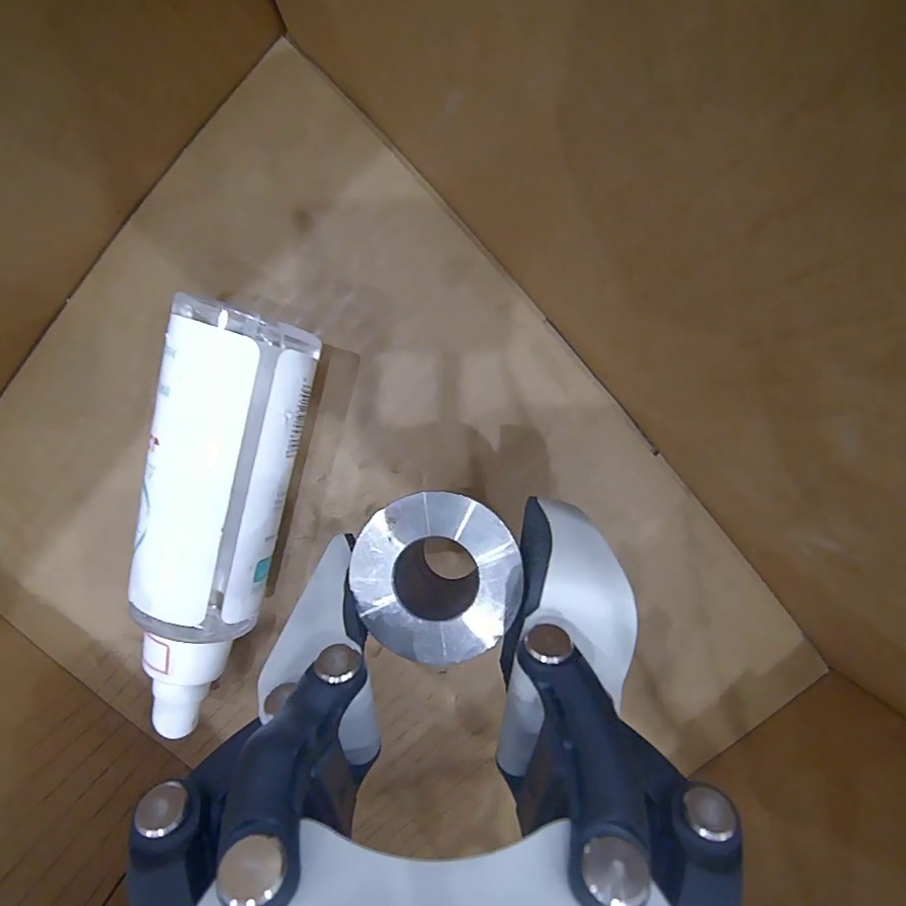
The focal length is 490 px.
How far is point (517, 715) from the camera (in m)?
0.085
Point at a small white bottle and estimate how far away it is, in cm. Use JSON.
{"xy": [235, 384], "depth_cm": 12.5}
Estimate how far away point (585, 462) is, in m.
0.171
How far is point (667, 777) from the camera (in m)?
0.072
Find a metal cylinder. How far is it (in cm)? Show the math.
Location: (428, 610)
Endpoints: (410, 495), (465, 660)
Size in the image = sqrt((465 - 410)^2 + (660 - 495)^2) = 174 px
Physical size: about 3.6 cm
Depth = focal length * physical size / size in the image = 490 * 3.6 / 174 = 10.1 cm
